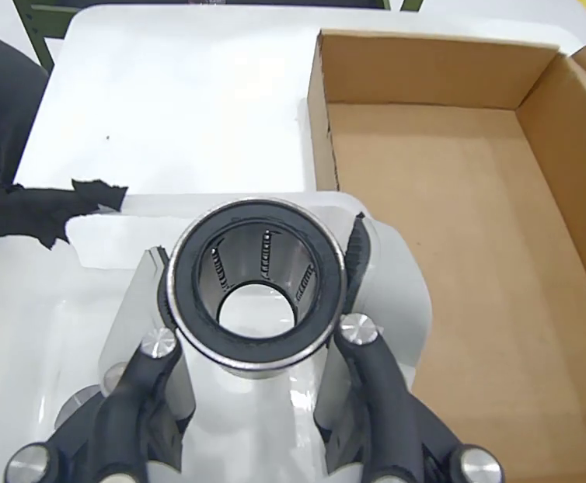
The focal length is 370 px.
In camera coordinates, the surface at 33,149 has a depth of 29.8 cm.
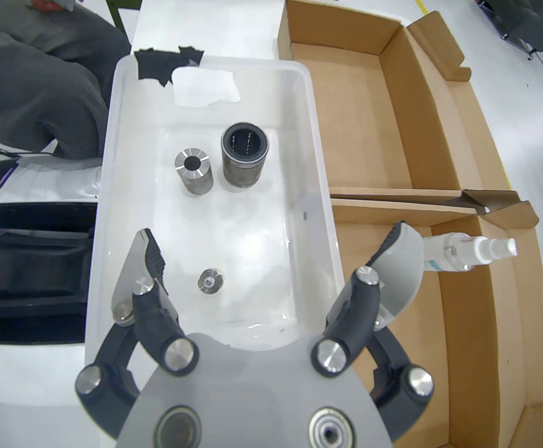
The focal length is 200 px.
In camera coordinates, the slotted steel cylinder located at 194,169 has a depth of 23.7 cm.
